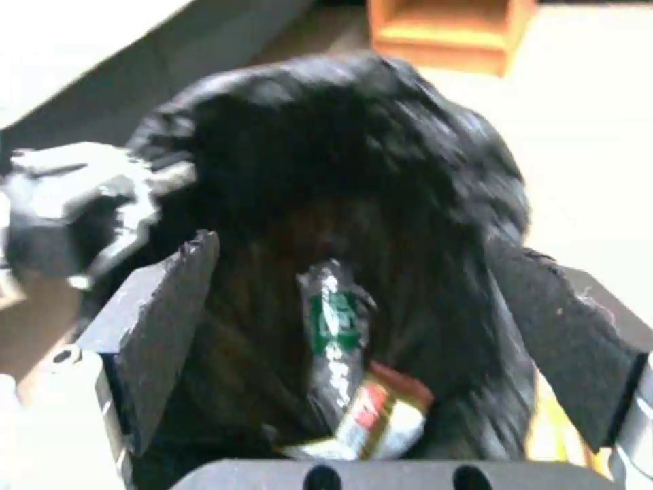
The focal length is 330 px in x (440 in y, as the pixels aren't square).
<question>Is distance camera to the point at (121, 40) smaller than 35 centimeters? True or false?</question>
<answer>false</answer>
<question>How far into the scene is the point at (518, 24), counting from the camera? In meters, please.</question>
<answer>~0.926 meters</answer>
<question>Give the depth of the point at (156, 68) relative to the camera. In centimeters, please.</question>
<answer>~64.3 centimeters</answer>
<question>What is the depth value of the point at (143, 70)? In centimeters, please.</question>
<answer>~61.9 centimeters</answer>
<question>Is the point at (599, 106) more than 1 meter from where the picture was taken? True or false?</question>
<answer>false</answer>
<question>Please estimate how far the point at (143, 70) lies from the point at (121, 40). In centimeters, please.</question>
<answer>~11.6 centimeters</answer>
